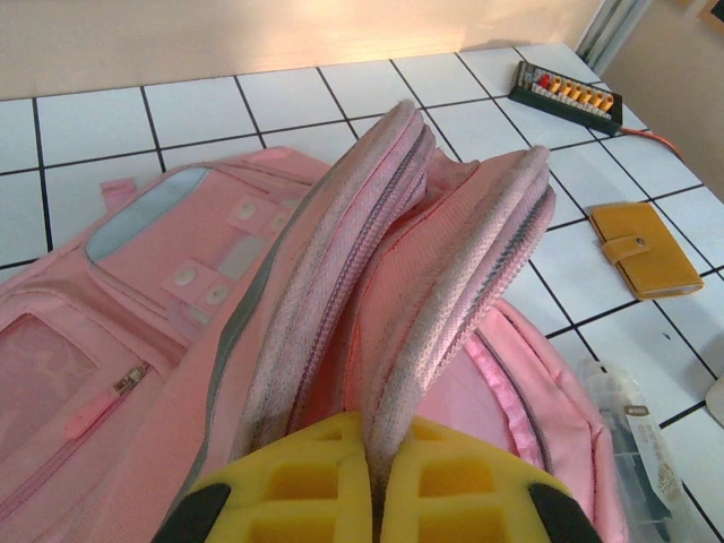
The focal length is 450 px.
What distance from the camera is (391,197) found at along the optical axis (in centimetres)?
10.0

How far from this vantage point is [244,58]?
0.493 metres

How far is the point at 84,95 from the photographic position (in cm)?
45.0

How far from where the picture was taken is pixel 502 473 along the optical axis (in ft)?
0.220

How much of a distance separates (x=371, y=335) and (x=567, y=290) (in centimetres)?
38.4

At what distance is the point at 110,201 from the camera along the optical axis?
1.274 ft

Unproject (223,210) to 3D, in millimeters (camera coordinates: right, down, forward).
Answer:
(-105, -49, 343)

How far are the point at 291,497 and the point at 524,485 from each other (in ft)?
0.118

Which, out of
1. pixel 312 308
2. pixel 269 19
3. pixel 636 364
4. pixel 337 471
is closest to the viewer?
pixel 337 471

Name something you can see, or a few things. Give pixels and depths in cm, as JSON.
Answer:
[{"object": "student bag", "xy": [170, 282], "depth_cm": 30.5}]

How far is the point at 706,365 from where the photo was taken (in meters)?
0.401

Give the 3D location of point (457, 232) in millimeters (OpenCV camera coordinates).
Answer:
(19, -8, 87)

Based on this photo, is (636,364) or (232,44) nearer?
(636,364)

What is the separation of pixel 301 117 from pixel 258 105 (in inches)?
1.90

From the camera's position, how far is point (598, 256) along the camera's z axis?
1.477ft

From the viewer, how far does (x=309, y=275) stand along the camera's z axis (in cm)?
9.3

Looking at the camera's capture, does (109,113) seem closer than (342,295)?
No

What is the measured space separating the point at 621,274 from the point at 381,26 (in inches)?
15.21
